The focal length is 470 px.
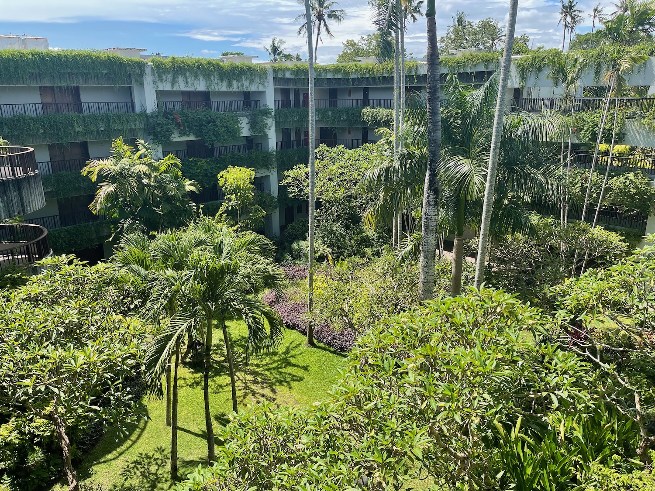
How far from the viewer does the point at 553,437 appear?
6613mm

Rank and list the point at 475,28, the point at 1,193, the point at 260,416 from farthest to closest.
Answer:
the point at 475,28 > the point at 1,193 > the point at 260,416

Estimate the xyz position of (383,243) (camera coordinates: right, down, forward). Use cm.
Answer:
(278, -11, 2316)

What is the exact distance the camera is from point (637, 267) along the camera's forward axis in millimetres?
8500

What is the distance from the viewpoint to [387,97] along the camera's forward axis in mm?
35438

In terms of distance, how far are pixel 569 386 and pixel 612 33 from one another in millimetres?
23179

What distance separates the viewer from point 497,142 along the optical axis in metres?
11.3

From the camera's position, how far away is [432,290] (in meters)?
12.1

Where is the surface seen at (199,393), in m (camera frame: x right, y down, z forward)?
(-3.83, 4.44, 14.02)

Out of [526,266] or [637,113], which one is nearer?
[526,266]

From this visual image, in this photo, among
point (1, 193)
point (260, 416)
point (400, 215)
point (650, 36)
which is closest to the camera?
point (260, 416)

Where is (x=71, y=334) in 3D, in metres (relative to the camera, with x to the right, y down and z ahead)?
(-4.56, 1.58, 8.34)

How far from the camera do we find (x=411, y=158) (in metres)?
13.0

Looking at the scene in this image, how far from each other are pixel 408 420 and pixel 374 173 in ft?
27.1

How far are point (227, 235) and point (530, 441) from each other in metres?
8.04

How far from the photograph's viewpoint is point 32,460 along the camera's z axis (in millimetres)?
9266

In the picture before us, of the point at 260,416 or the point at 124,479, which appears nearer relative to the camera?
the point at 260,416

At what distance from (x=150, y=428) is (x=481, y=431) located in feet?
30.5

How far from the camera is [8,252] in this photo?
13516mm

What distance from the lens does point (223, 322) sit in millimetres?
10102

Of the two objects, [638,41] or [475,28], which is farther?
[475,28]

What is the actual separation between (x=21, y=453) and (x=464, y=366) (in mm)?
8956

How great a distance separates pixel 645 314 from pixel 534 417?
2664 millimetres
